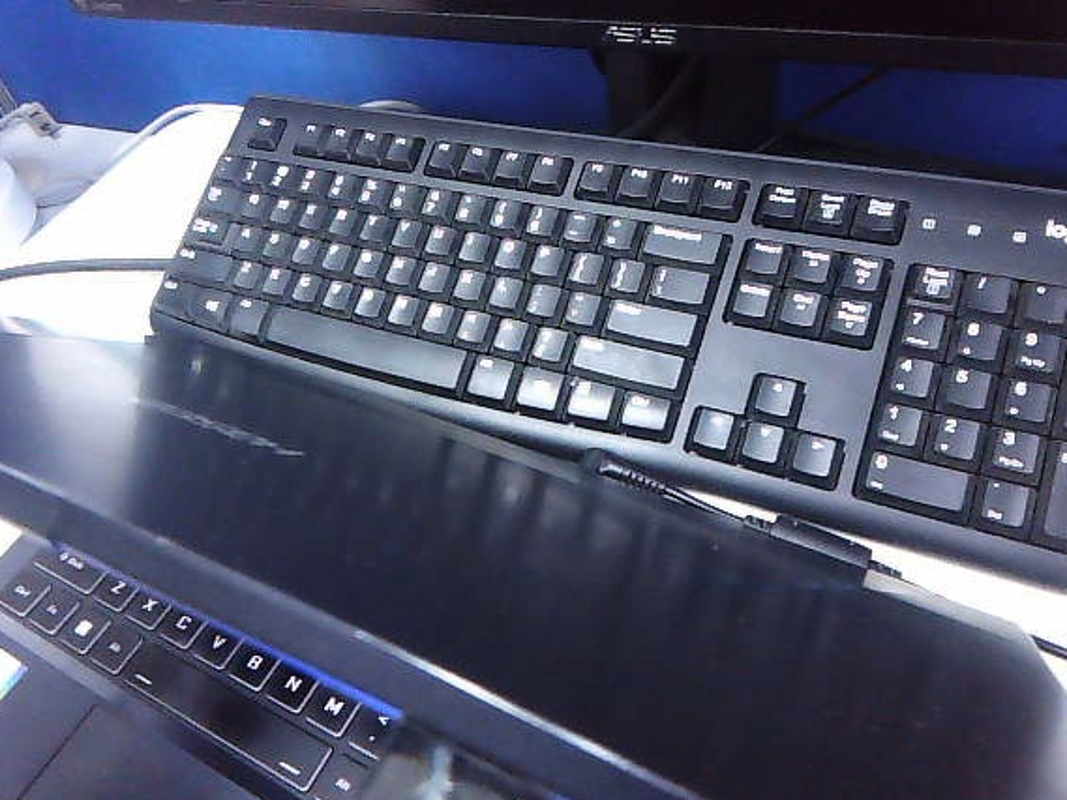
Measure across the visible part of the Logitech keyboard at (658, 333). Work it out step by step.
True size ≈ 14.1 cm
Opposite edges: (626, 457), (706, 151)
Size in pixels = √((706 - 626)² + (457 - 151)²) = 316 px
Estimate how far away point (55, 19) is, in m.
0.685
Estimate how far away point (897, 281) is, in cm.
33.4
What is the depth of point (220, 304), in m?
0.436
